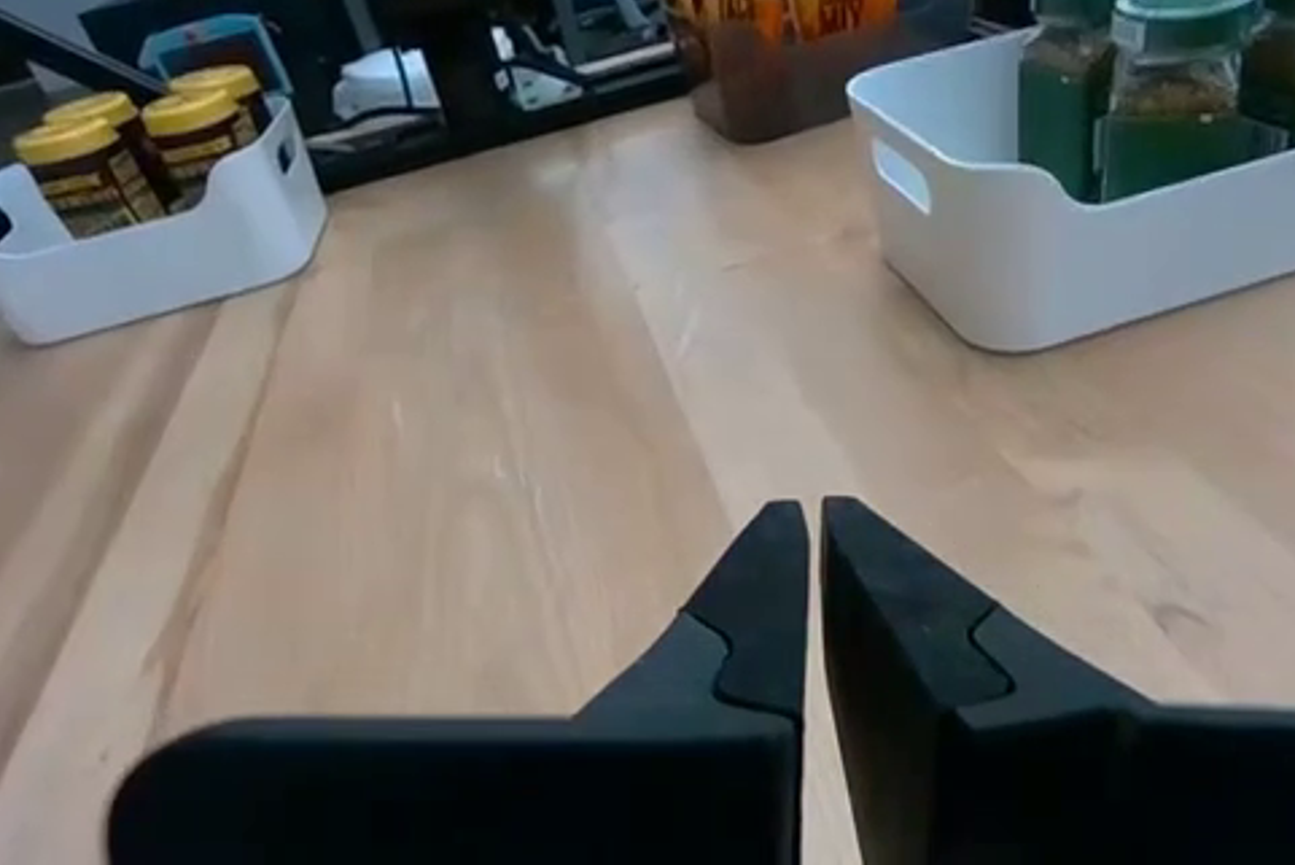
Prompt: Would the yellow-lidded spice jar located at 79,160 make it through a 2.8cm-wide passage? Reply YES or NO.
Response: NO

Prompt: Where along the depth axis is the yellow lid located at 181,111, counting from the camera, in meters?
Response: 0.489m.

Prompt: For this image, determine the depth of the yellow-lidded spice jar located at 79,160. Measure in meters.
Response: Somewhere near 0.487m.

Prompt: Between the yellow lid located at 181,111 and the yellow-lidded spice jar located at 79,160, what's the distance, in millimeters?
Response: Close to 63mm.

